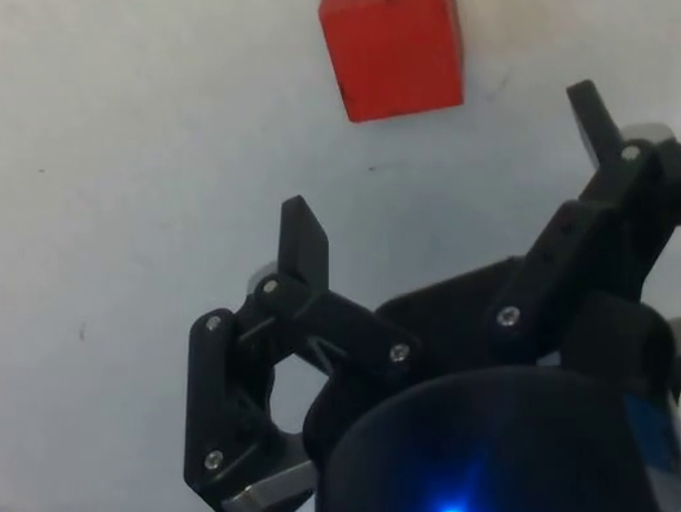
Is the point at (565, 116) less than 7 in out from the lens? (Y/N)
N

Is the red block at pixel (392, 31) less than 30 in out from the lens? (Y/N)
Y

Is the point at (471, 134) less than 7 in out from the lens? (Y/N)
N

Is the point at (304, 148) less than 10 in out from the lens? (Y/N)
N

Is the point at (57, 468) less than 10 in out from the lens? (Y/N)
N

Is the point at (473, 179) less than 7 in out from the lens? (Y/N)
N

